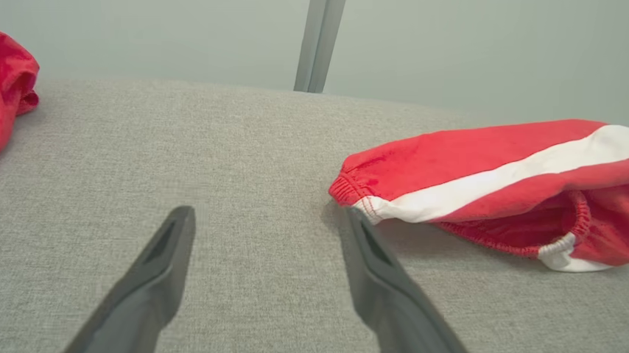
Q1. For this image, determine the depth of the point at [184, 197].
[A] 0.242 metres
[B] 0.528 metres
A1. A

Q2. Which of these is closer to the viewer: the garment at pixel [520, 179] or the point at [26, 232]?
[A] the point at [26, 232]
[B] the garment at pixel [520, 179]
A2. A

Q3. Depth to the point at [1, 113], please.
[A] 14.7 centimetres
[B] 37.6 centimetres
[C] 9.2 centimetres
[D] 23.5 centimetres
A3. D

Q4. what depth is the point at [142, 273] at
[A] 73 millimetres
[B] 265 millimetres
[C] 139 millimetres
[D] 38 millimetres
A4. A

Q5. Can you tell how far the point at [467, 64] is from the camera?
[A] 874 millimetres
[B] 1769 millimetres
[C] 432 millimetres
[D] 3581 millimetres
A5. A

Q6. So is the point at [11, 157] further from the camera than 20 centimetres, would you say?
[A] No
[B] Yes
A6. B

